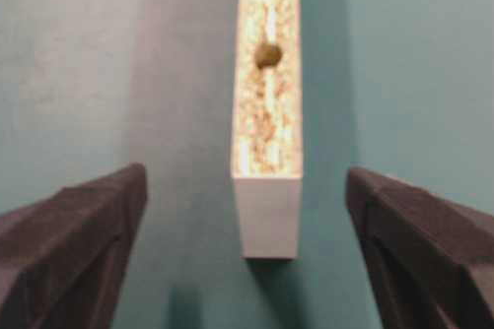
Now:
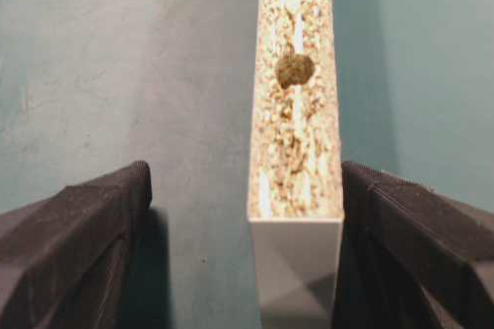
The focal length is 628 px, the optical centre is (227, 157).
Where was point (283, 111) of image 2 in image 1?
[258, 91]
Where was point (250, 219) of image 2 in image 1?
[233, 175]
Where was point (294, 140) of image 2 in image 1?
[266, 115]
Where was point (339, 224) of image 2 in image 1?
[299, 180]
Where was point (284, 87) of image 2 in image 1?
[259, 70]
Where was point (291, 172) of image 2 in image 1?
[264, 140]
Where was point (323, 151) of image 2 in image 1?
[288, 123]
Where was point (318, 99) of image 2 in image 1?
[286, 81]
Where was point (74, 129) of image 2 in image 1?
[82, 83]
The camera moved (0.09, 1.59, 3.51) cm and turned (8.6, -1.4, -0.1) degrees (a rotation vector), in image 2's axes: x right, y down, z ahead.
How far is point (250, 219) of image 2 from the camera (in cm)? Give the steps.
In image 1: (233, 175)
Lens distortion: small
Corrected for the turn = (233, 175) rotated by (-8.6, 1.4, 0.1) degrees = (248, 271)
Shift in y = 271 - 219 = 52 px
Pixels from centre = 271 - 157 = 114 px
Depth = (focal length · move down - pixels from centre · move ahead) / shift = (628 · 1.59 - 114 · 3.51) / 52 = (998.52 - 400.14) / 52 = 598.38 / 52 = 11.5 cm
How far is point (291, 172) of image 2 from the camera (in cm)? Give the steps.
In image 1: (264, 140)
Lens distortion: small
Corrected for the turn = (264, 140) rotated by (-8.6, 1.4, 0.1) degrees = (280, 235)
Shift in y = 235 - 172 = 63 px
Pixels from centre = 235 - 157 = 78 px
Depth = (focal length · move down - pixels from centre · move ahead) / shift = (628 · 1.59 - 78 · 3.51) / 63 = (998.52 - 273.78) / 63 = 724.74 / 63 = 11.5 cm
